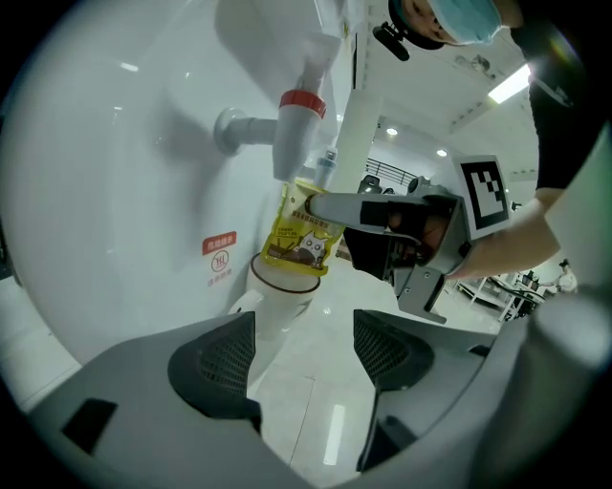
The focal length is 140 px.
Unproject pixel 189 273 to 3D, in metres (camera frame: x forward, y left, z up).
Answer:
(0.083, 0.080, -0.021)

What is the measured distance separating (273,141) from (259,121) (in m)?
0.01

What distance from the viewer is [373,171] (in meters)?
6.26

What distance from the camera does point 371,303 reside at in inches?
45.22

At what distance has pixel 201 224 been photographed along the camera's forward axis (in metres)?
0.08

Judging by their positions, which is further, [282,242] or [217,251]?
[282,242]

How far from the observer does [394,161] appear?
5551mm

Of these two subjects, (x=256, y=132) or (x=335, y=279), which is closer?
(x=256, y=132)

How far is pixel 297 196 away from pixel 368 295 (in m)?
1.38

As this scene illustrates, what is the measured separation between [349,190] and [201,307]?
1.38 m

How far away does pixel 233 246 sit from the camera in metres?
0.12

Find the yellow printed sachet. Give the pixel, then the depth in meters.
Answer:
(300,233), 0.149 meters

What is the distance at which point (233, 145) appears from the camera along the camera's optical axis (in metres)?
0.08

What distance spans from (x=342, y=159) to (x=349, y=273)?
123.1cm

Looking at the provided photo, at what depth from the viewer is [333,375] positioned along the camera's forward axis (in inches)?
20.71

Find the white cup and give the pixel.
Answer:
[285,295]

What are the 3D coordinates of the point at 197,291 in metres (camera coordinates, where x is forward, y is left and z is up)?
(0.094, 0.084, -0.038)

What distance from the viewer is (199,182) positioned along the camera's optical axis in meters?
0.07

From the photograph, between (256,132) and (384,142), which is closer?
(256,132)
